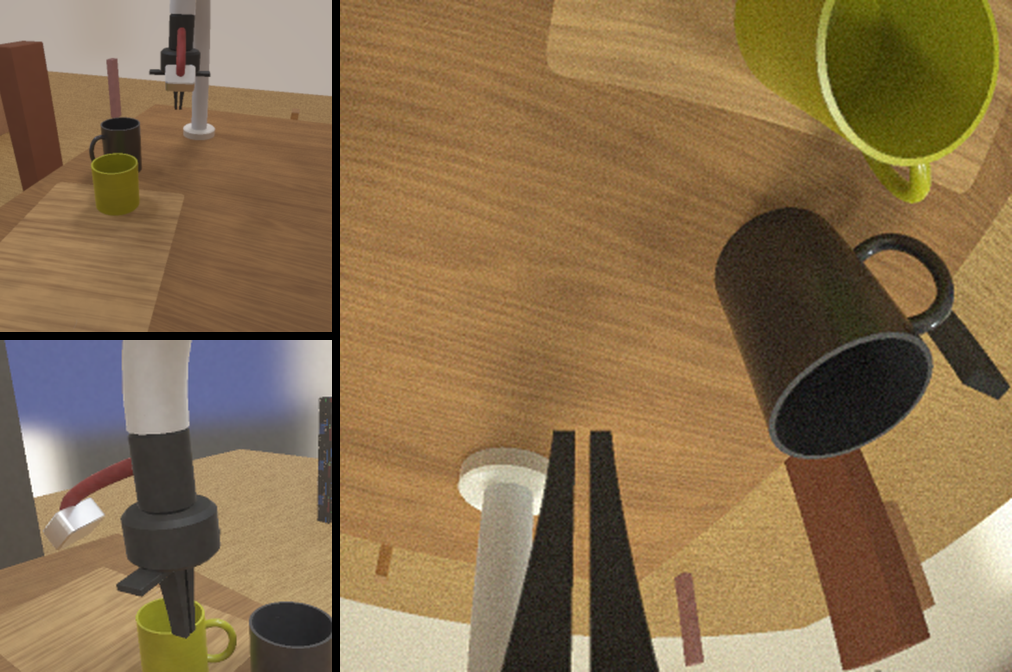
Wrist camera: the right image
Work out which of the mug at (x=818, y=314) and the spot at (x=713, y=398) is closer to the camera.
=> The mug at (x=818, y=314), I think.
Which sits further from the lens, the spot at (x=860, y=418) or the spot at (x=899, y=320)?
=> Farther: the spot at (x=860, y=418)
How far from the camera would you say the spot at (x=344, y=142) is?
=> Approximately 18.5 centimeters.
